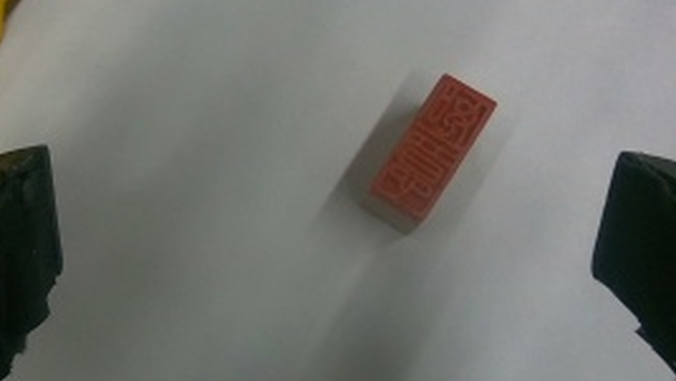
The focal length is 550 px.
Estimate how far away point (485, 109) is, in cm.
12.9
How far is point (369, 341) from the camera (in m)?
0.139
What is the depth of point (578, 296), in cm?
13.8
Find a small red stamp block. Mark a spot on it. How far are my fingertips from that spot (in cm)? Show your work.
Where the fingertips would meet: at (324, 180), depth ≈ 11.2 cm
Small red stamp block: at (432, 147), depth ≈ 12.7 cm
Forward = object depth - fingertip depth = 12.7 - 11.2 = 1.5 cm
Right of the fingertips ≈ 2.7 cm
Down from the fingertips ≈ -0.7 cm
Total distance = sqrt(forward^2 + right^2 + down^2) = sqrt(1.5^2 + 2.7^2 + (-0.7)^2) = 3.2 cm
